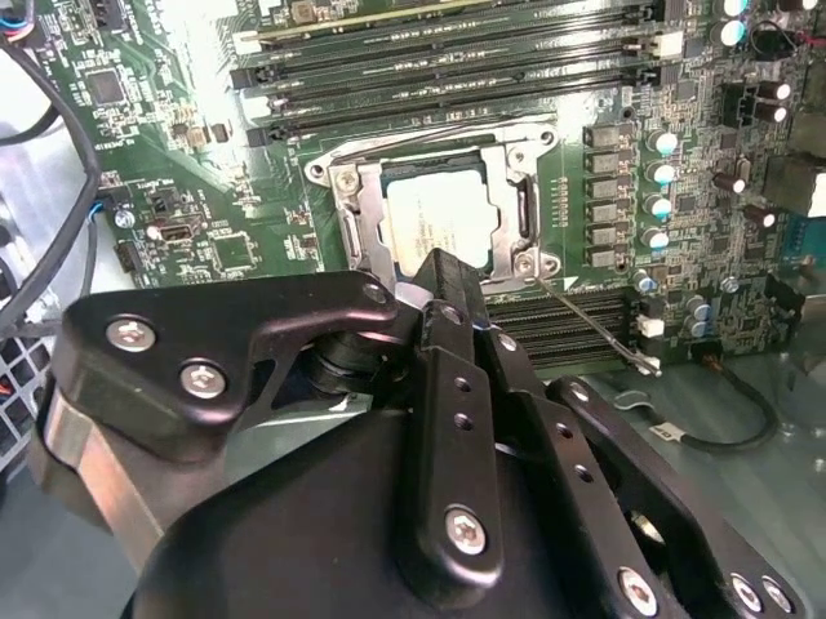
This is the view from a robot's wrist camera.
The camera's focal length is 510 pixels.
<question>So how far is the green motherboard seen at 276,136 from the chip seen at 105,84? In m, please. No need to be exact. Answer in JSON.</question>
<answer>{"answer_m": 0.07}</answer>
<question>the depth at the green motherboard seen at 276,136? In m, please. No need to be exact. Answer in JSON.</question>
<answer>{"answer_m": 0.20}</answer>
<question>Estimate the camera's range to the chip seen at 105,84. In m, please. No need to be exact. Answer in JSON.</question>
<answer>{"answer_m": 0.20}</answer>
